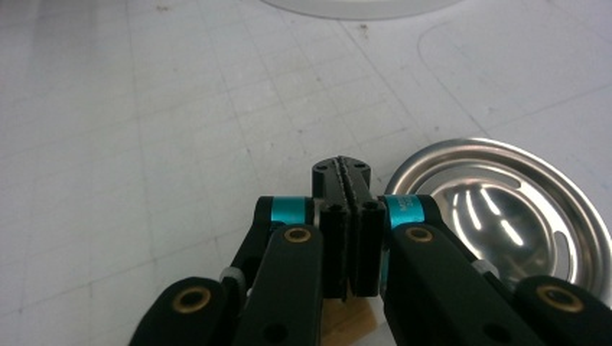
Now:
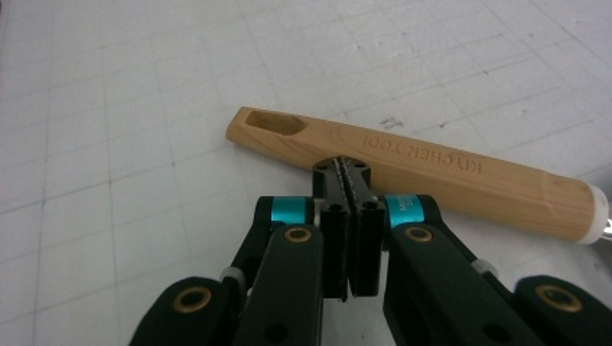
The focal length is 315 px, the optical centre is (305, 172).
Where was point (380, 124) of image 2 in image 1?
hidden
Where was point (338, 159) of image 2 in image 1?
on the gripper
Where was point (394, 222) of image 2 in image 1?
on the gripper
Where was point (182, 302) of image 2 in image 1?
on the gripper
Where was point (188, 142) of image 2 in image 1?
[44, 280]
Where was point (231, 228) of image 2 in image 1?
out of view
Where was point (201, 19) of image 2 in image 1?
[95, 123]
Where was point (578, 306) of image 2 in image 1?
on the gripper
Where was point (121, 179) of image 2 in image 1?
out of view
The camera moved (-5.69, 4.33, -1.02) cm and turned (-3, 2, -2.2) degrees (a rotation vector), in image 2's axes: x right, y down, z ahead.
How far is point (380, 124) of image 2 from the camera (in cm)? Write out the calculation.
Match in image 1: hidden, so can't triangulate
Depth by eye: about 12.9 cm
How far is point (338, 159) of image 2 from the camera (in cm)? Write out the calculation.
Match in image 1: it moves with the camera, so can't triangulate
Depth by eye: about 9.8 cm
